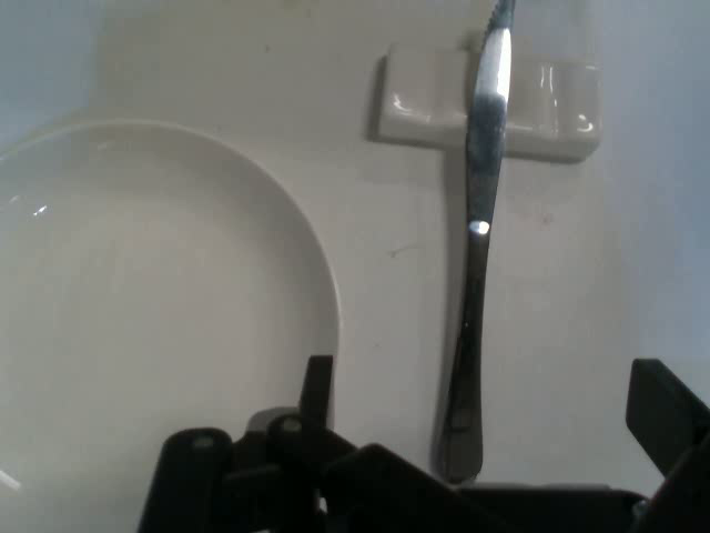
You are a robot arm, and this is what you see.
At which pixel can you see the knife, and how far away, in millimeters? (477, 255), 311 mm
how far away is the point at (551, 179) from the camera in this shot
[millimeters] No need to be exact. 329 mm.
please estimate depth for the plate near (156, 321)
[millimeters] No need to be exact. 295 mm.
